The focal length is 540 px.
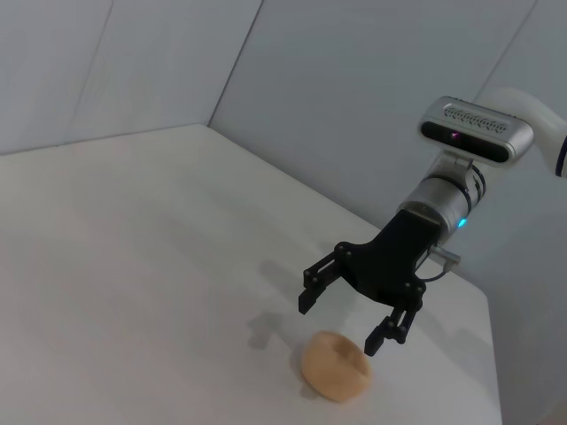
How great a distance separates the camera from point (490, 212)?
948 millimetres

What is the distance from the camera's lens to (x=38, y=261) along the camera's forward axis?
0.46 meters

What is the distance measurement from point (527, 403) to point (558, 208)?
37.5 cm

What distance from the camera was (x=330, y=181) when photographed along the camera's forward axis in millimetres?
1037

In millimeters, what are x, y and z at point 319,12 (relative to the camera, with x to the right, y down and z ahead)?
(75, -363, 976)

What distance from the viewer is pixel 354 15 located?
0.96 m

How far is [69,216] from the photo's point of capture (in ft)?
1.79

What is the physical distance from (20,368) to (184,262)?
229 millimetres

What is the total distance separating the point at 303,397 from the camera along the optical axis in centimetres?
46.8

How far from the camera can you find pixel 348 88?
0.99 meters

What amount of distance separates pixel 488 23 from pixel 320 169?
37.6 centimetres

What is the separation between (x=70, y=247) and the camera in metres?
0.50

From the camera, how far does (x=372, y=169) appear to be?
3.304 feet

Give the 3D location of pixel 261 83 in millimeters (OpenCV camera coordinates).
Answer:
(-31, -251, 1035)

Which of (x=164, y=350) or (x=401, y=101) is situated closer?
(x=164, y=350)

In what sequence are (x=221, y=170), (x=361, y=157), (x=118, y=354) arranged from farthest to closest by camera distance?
1. (x=361, y=157)
2. (x=221, y=170)
3. (x=118, y=354)

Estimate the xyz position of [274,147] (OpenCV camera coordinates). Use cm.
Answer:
(-0.7, -13.2, 105.6)

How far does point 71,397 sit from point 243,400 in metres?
0.13

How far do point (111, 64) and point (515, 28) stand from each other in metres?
0.64

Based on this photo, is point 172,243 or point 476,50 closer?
point 172,243

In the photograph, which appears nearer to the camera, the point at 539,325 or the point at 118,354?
the point at 118,354

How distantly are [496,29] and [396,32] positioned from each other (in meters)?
0.16

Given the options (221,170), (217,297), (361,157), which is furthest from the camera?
(361,157)
